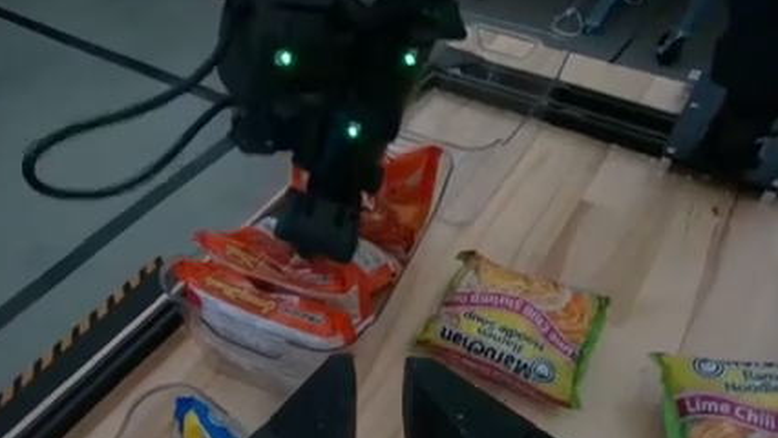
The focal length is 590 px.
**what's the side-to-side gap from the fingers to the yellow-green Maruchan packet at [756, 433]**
Right 29.1 centimeters

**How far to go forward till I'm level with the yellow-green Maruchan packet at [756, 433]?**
About 26.0 centimeters

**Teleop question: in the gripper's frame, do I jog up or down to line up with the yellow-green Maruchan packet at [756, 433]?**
Down

